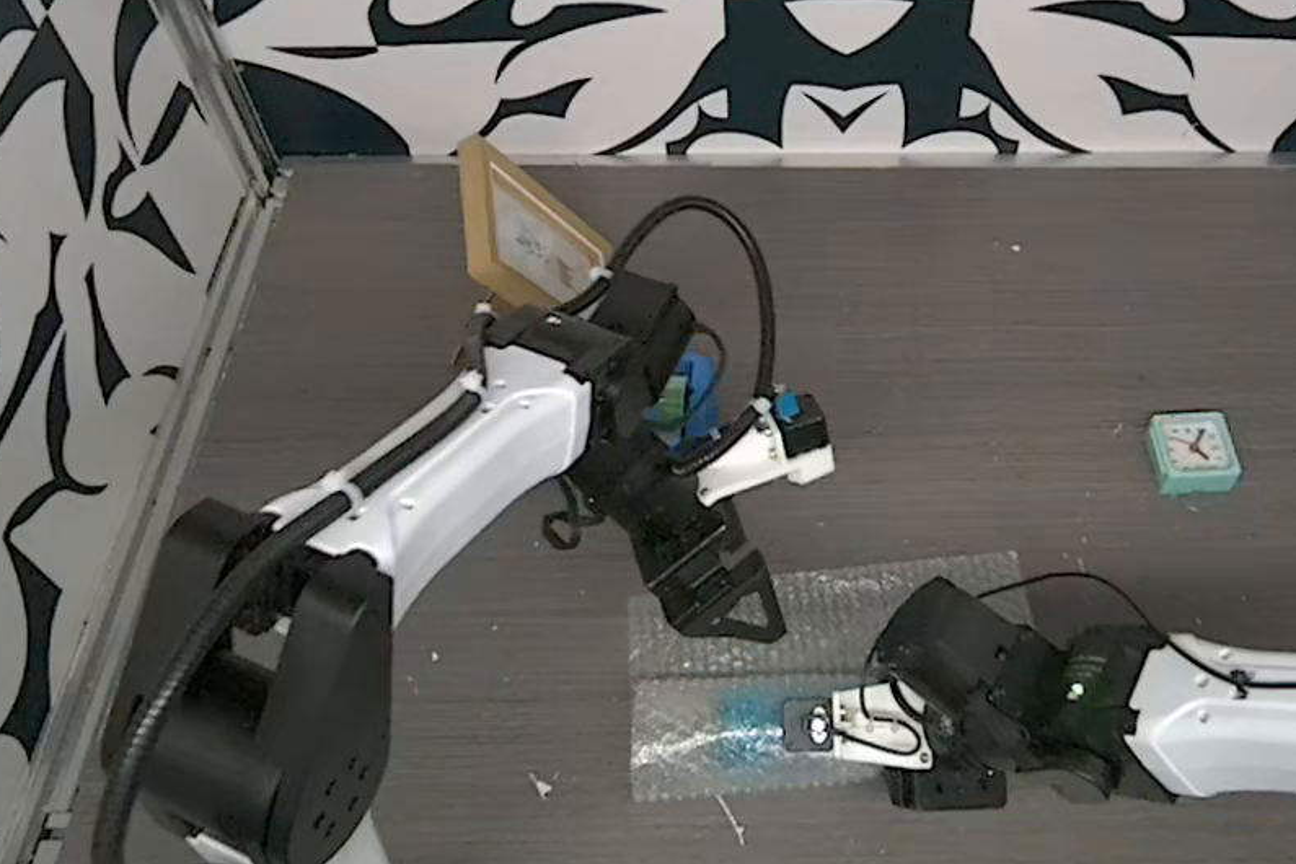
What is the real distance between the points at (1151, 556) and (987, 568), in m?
0.133
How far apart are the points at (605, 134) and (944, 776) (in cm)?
72.2
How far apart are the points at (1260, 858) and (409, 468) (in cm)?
64.0
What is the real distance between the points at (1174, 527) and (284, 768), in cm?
72.2
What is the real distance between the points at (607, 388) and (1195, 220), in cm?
79.8
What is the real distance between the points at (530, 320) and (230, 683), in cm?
23.8
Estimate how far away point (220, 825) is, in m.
0.468
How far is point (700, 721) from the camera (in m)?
0.826
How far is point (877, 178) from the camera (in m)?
1.226
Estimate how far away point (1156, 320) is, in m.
1.122
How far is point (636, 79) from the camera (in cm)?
119.8
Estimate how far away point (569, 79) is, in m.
1.185
